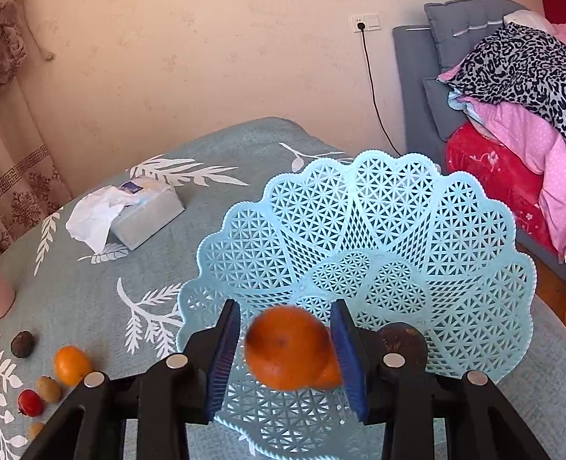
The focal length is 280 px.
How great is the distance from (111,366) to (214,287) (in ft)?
0.43

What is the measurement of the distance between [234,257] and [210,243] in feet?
0.07

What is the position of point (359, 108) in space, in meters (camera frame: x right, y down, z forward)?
(0.386, -0.618, 1.315)

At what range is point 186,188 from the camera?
0.40 metres

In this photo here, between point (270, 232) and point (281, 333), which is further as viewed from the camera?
point (270, 232)

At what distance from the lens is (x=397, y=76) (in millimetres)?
1281

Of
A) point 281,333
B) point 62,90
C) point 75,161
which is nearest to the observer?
point 281,333

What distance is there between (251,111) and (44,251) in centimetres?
99.1

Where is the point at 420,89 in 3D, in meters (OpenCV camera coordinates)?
(0.702, -0.722, 1.204)

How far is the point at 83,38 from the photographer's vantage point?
72.0cm

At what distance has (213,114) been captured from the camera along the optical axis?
110.3 cm

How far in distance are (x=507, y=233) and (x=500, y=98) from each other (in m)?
1.18

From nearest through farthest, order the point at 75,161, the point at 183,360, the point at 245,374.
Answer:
the point at 183,360, the point at 245,374, the point at 75,161

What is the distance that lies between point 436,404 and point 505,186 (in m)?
1.27

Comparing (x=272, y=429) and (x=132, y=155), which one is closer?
(x=272, y=429)

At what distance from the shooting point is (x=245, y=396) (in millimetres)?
134

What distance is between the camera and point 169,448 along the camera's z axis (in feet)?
0.14

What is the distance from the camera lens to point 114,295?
26.6cm

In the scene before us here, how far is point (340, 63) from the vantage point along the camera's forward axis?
115.7cm

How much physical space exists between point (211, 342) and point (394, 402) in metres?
0.06

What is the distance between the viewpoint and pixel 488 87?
0.90 metres

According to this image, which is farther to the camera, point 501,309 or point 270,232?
point 270,232

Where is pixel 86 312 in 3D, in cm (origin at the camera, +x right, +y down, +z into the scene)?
(-22.2, 9.2, 25.4)
